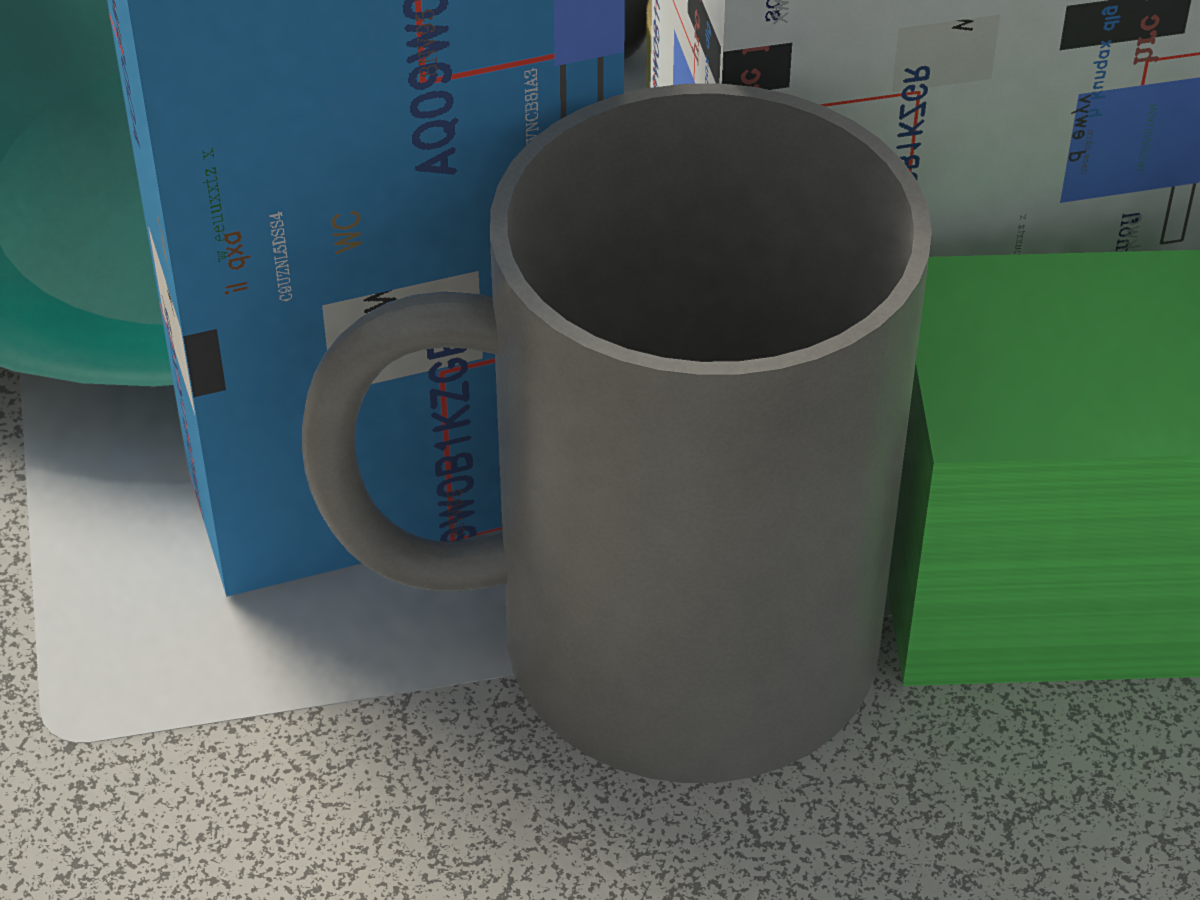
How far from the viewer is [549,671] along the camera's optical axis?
488mm

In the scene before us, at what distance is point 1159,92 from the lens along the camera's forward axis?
492 mm

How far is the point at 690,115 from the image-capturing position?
1.528 feet

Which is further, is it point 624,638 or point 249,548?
point 249,548

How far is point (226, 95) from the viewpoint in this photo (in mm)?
435

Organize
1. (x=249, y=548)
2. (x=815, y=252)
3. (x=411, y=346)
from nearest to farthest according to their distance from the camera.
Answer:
(x=411, y=346) < (x=815, y=252) < (x=249, y=548)

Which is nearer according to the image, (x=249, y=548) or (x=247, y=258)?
(x=247, y=258)

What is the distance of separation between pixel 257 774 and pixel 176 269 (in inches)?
4.07

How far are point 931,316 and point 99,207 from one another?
0.221 meters

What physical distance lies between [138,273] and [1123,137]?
0.231 meters

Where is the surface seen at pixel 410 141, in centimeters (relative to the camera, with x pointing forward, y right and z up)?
(45.5, -3.4, 5.6)

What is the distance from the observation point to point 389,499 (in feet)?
1.704

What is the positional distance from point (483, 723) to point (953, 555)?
100 mm

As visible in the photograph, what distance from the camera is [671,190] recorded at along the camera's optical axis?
478 mm

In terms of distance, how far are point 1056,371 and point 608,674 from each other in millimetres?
103

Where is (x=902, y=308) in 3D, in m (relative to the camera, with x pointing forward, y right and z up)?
(0.423, 0.051, 0.024)

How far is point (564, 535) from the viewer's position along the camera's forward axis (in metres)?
0.454

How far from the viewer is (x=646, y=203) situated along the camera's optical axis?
0.479m

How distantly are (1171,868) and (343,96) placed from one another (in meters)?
0.212

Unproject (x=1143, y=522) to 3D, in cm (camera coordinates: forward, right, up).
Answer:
(47.6, 10.3, -1.4)

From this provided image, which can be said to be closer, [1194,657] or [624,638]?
[624,638]

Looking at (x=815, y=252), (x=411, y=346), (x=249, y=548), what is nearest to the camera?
(x=411, y=346)

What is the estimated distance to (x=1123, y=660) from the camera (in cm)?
50.6
